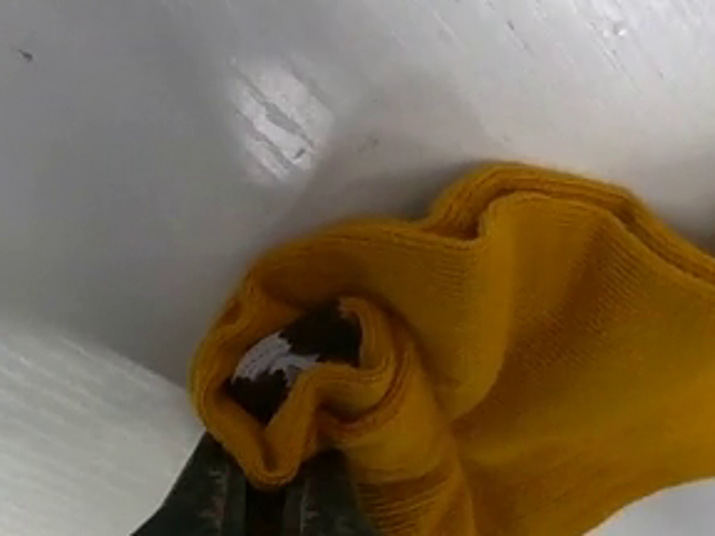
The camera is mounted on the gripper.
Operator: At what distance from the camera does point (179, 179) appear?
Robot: Depth: 128 millimeters.
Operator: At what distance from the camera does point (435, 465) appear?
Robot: Depth: 148 millimeters.
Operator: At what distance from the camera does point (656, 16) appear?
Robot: Depth: 131 millimeters.
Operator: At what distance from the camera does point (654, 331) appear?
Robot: Depth: 148 millimeters.
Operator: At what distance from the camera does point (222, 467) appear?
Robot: Depth: 125 millimeters.
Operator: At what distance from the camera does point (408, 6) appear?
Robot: Depth: 121 millimeters.
